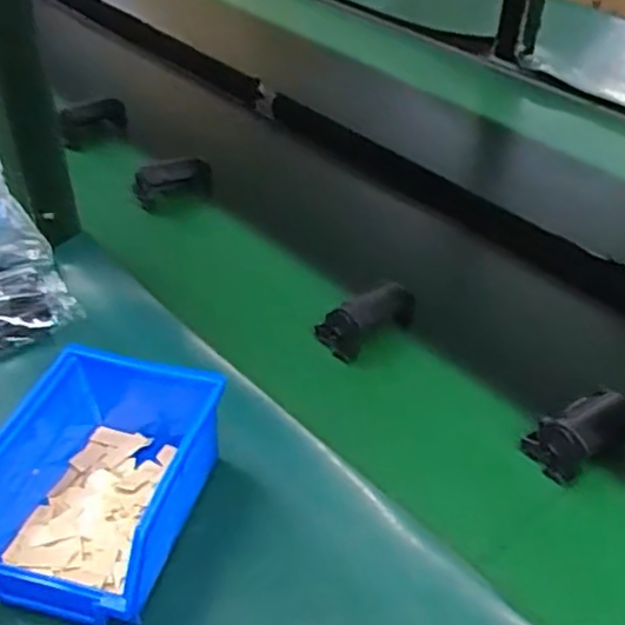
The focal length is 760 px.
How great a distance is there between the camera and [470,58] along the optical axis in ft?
3.454

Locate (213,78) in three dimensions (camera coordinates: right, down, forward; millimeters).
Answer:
(-130, -311, 1018)

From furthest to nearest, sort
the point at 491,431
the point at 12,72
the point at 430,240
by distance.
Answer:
the point at 430,240, the point at 12,72, the point at 491,431

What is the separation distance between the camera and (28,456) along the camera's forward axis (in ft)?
1.567

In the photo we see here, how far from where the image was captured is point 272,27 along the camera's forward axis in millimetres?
1185

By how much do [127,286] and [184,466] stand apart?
255mm

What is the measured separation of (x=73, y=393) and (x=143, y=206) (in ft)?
0.981

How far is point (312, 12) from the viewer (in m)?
1.207

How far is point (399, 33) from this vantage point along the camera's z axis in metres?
1.139

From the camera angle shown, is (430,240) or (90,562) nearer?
(90,562)

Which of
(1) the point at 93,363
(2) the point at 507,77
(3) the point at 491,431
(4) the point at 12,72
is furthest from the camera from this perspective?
(2) the point at 507,77

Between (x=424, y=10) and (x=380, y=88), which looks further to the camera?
(x=424, y=10)

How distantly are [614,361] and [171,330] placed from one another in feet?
1.210

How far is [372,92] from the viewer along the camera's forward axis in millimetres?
1056

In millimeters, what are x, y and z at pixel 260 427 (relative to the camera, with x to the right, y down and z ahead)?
(-34, 78, 513)

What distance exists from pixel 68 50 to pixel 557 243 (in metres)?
0.780

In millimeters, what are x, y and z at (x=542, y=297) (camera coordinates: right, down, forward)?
(210, -14, 679)

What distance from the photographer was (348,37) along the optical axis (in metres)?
1.141

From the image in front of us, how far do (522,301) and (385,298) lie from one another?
0.543ft

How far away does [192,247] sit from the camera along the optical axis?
69.8cm

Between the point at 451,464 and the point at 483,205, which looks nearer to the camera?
the point at 451,464

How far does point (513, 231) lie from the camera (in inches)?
29.48

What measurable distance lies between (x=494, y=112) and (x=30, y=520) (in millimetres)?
773
